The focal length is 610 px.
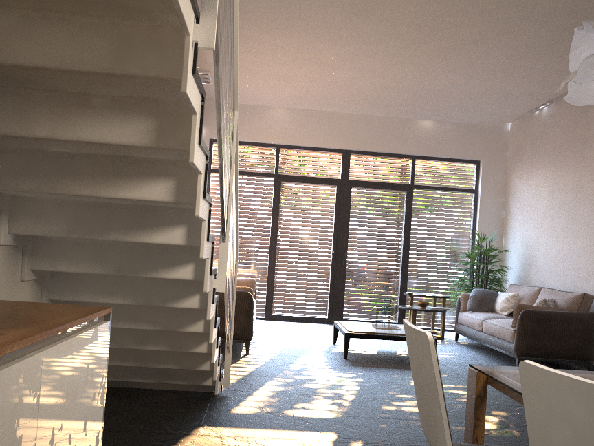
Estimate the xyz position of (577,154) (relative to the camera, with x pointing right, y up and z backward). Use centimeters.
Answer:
(365, 89, -793)

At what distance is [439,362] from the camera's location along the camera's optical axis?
6.91 m

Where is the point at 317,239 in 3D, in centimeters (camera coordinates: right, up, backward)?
(35, -27, -1017)

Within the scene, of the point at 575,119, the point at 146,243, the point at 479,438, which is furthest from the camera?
the point at 575,119

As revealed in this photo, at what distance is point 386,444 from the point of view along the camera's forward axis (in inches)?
146

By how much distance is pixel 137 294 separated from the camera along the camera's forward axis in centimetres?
331

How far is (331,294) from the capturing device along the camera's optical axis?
10.1 meters

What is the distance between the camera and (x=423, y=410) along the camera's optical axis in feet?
6.75

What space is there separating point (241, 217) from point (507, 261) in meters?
4.42

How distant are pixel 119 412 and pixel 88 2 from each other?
297cm

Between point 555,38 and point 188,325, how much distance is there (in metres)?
4.70

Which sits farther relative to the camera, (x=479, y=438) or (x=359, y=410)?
(x=359, y=410)

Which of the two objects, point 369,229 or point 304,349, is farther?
point 369,229

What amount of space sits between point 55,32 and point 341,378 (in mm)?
4382

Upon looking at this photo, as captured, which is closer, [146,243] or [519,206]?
[146,243]

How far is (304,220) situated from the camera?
1017 cm

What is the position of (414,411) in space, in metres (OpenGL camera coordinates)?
(0.89, -1.43, -4.54)

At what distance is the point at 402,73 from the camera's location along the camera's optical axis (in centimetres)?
754

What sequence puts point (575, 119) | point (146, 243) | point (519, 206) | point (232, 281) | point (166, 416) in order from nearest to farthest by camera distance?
1. point (146, 243)
2. point (166, 416)
3. point (232, 281)
4. point (575, 119)
5. point (519, 206)

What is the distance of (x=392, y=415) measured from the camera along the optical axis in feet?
14.4

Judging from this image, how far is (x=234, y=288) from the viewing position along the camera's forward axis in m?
4.78

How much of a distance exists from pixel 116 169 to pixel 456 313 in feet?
23.9

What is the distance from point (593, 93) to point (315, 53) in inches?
205
